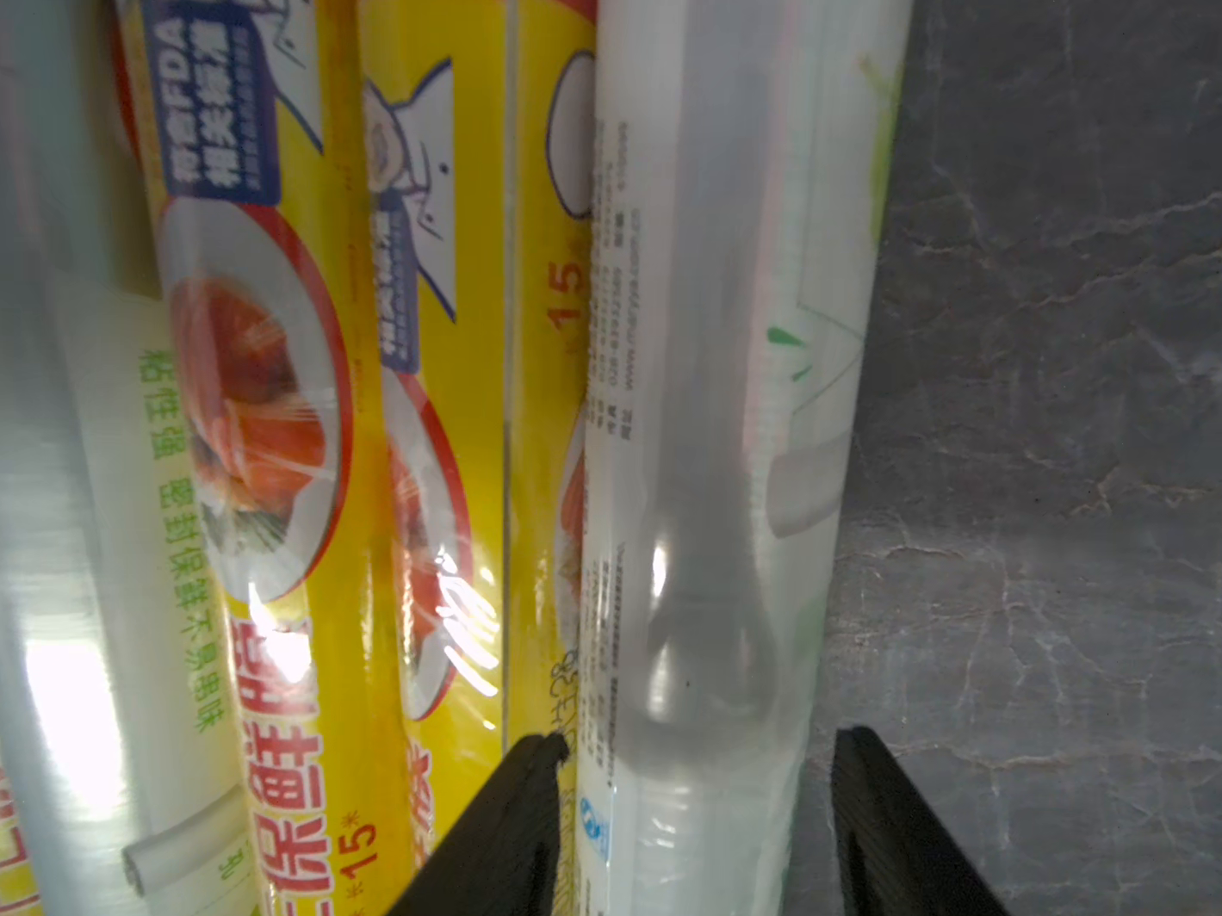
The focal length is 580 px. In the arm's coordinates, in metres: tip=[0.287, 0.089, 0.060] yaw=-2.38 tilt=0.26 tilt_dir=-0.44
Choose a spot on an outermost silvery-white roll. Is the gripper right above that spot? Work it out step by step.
Outermost silvery-white roll: at (751, 45)
Where the gripper would land: (697, 754)
Offset right in the image ~ 0.006 m
Offset up in the image ~ 0.102 m
Image right, in the arm's axes = (cos(yaw), sin(yaw)) = (cos(-2.38), sin(-2.38)) = (-0.724, -0.690)
Image up, in the arm's axes = (-sin(yaw), cos(yaw)) = (0.690, -0.724)
Move = offset right * image right + offset up * image up = 0.006 * (-0.724, -0.690) + 0.102 * (0.690, -0.724) = (0.066, -0.078) m
Target = tip + move = (0.287, 0.089) + (0.066, -0.078) = (0.353, 0.011) m
Length of the move = sqrt(0.066**2 + (-0.078)**2) = 0.102 m
Lined up (within 0.02 m)? 0.102 >= 0.02, so no
